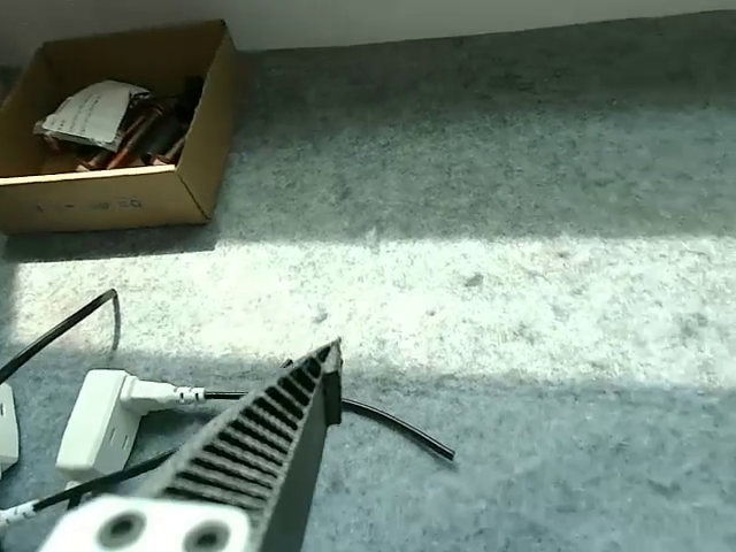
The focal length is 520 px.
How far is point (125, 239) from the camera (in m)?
0.339
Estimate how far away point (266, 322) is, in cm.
28.8
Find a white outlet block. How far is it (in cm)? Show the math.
Position in the image: (86, 427)
Edge pixels: (70, 416), (133, 437)
Apparent size = √((133 − 70)² + (437 − 416)²) = 66 px
True size ≈ 3.0 cm
Depth = focal length × true size / apparent size = 520 × 3.0 / 66 = 23.6 cm
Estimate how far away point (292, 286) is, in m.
0.298
